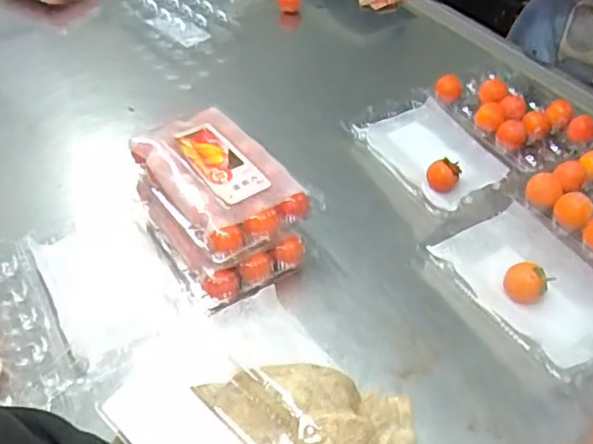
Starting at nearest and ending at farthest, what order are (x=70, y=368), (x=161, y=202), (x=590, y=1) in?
(x=70, y=368)
(x=161, y=202)
(x=590, y=1)

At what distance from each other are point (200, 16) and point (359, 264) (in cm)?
58.6

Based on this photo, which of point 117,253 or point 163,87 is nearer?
point 117,253

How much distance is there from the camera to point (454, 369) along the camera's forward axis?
1.984 feet

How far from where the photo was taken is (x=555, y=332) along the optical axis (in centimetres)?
64.3

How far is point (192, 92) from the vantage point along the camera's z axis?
108.1cm

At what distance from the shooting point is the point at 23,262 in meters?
0.688

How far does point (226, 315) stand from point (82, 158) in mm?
375

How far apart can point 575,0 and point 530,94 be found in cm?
17.5

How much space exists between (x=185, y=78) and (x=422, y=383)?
28.25 inches

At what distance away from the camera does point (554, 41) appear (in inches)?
38.44

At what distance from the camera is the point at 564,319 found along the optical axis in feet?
2.141

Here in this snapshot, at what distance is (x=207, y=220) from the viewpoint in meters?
0.615

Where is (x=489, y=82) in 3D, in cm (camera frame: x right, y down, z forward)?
(29.4, -21.3, 89.2)

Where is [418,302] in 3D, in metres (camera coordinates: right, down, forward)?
(0.137, 0.091, 0.652)

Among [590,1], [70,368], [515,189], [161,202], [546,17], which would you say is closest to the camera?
[70,368]

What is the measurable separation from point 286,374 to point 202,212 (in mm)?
205

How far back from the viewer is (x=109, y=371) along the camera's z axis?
0.603m

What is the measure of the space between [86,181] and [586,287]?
0.648m

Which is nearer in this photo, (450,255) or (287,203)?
(287,203)

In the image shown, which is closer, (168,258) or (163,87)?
(168,258)

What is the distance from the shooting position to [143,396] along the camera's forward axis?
59.3 cm

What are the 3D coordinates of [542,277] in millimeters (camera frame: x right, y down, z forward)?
(271, 61, 644)
